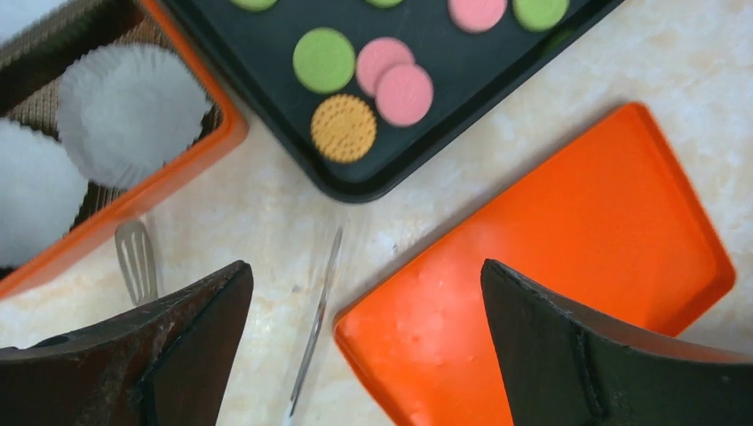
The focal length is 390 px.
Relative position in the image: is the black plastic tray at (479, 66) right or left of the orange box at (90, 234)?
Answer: Right.
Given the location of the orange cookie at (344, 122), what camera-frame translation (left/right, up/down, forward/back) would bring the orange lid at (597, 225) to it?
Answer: Left 21.8cm; up 7.8cm; back 5.2cm.
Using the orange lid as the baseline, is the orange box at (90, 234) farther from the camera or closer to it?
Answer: Closer.
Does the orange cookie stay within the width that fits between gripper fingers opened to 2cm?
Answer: No.
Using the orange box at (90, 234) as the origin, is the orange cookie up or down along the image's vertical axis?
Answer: Up.
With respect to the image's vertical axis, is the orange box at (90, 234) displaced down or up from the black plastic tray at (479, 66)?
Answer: Down.
